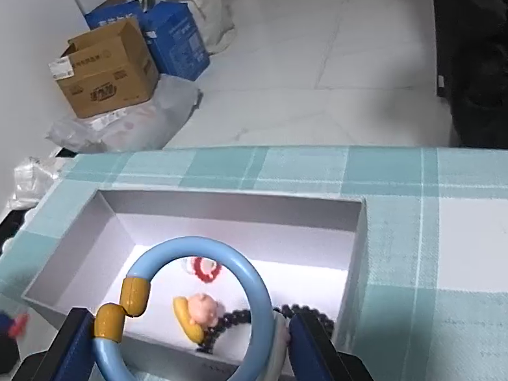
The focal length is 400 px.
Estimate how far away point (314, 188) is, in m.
0.29
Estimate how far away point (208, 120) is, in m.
1.21
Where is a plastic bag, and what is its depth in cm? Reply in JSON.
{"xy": [146, 125], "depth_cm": 111.9}
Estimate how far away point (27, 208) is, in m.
1.12
